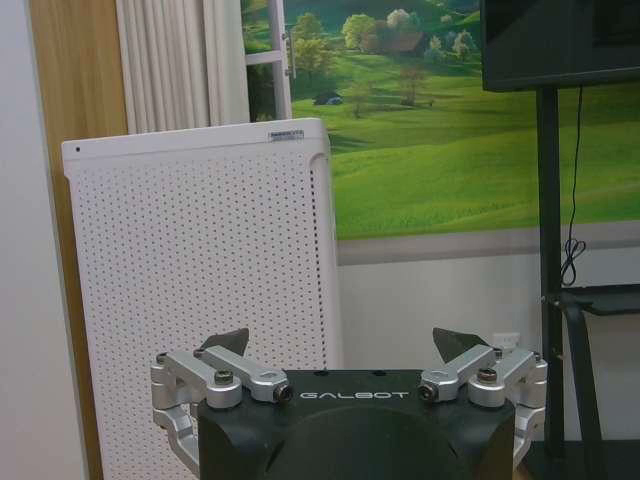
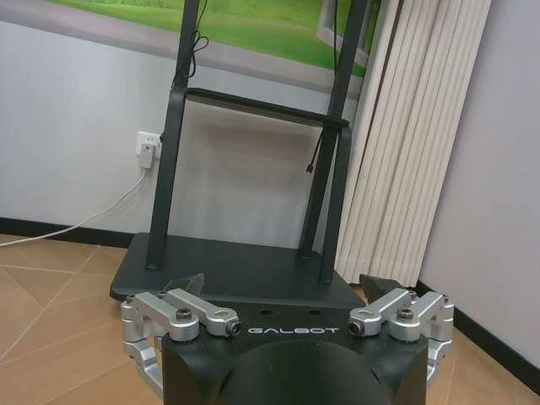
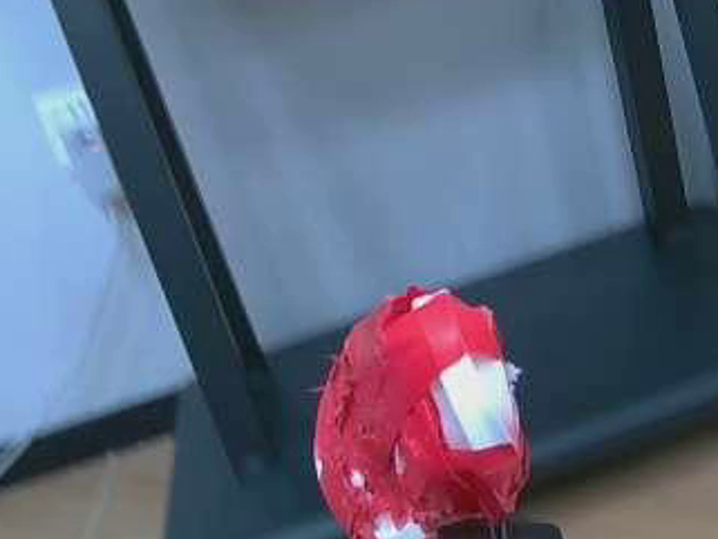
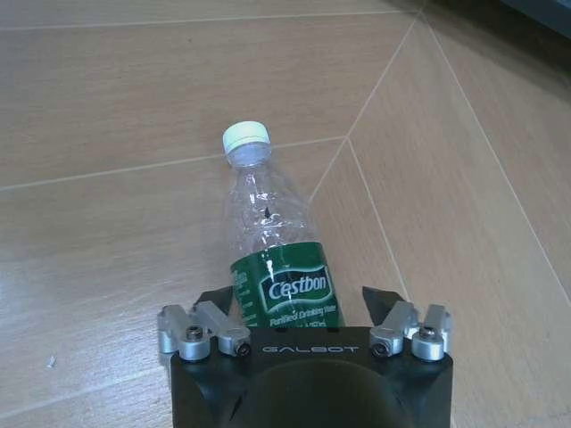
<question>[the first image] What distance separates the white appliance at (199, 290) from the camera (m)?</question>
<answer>around 0.834 m</answer>
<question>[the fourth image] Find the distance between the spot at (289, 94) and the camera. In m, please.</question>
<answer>around 0.310 m</answer>
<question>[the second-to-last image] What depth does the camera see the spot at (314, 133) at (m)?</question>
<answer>around 1.064 m</answer>
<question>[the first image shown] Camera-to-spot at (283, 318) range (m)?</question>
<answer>around 0.819 m</answer>
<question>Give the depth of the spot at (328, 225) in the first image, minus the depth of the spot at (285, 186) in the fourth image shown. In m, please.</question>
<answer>0.588 m</answer>
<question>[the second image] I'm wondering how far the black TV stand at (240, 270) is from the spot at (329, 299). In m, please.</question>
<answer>around 0.283 m</answer>
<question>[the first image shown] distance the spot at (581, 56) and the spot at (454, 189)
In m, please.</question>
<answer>around 0.470 m</answer>
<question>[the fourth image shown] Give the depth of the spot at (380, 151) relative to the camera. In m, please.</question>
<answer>around 0.307 m</answer>
